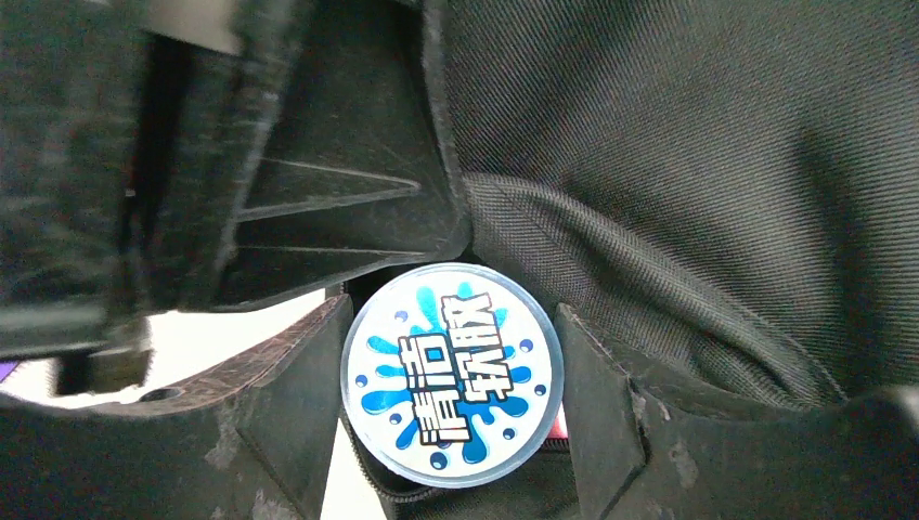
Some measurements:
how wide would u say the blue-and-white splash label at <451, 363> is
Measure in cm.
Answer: 6.1 centimetres
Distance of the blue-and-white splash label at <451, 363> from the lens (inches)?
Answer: 5.3 inches
